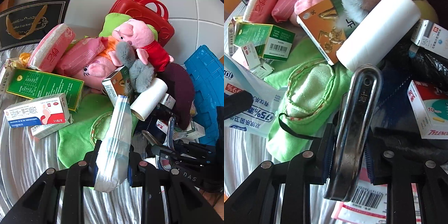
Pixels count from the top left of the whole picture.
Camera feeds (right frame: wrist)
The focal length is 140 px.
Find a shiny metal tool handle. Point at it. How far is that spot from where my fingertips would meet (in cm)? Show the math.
Where the fingertips would meet: pixel (349, 129), depth ≈ 12.9 cm
Shiny metal tool handle: pixel (358, 108), depth ≈ 9.1 cm
Ahead = object depth - fingertip depth = 9.1 - 12.9 = -3.8 cm
Right of the fingertips ≈ 0.5 cm
Down from the fingertips ≈ -2.5 cm
Total distance = √(ahead² + right² + down²) = √((-3.8)² + 0.5² + (-2.5)²) = 4.6 cm
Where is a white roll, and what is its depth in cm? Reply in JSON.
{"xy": [378, 29], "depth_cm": 12.7}
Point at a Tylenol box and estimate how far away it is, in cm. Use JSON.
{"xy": [443, 115], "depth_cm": 10.9}
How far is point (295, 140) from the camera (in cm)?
16.0
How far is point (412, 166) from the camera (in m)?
0.068
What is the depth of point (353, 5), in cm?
13.2
